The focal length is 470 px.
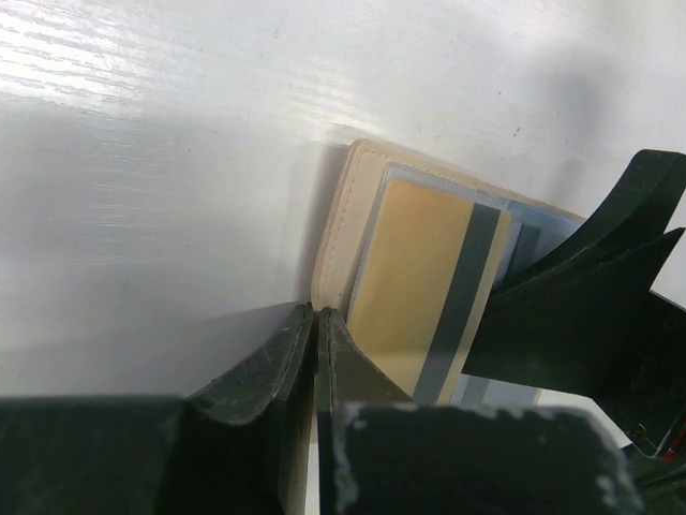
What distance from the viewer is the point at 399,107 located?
0.16 metres

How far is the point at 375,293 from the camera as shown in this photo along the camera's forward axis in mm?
155

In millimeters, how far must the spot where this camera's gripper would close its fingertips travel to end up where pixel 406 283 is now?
32

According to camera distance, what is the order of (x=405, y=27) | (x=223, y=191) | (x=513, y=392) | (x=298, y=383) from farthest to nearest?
(x=513, y=392) > (x=405, y=27) > (x=223, y=191) > (x=298, y=383)

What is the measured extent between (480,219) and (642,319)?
77mm

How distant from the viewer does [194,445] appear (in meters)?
0.04

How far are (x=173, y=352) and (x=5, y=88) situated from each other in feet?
0.24

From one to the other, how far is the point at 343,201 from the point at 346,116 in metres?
0.03

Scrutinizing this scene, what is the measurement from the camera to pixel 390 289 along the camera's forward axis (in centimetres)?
15.7

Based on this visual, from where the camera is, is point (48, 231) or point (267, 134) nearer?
point (48, 231)

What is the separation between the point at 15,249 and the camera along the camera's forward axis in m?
0.10

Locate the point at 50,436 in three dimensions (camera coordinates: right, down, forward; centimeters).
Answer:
(-2.1, 1.3, 3.2)

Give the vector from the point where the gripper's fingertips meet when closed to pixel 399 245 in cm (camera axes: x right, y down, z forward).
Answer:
(2.6, -2.2, 0.5)

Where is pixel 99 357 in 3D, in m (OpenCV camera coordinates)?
(-0.064, 0.026, 0.119)

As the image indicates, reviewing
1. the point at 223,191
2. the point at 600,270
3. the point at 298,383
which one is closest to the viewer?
the point at 298,383

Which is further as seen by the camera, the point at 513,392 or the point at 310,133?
the point at 513,392

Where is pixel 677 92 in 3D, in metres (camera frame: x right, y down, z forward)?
(0.186, -0.091, 0.260)

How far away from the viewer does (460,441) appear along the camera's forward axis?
0.03m

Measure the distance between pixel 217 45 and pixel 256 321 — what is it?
78 mm

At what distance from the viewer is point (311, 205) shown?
0.476 feet

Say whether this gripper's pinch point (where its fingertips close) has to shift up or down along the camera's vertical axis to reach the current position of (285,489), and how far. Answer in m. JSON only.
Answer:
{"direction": "down", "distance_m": 0.019}

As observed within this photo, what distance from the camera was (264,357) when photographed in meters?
0.10

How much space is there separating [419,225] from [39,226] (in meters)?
0.11

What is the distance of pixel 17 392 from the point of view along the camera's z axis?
0.11 meters

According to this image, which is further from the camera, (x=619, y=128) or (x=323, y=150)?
(x=619, y=128)

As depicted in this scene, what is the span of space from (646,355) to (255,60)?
0.561ft

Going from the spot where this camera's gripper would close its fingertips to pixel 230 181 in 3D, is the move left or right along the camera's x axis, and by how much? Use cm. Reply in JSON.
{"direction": "left", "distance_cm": 2.4}
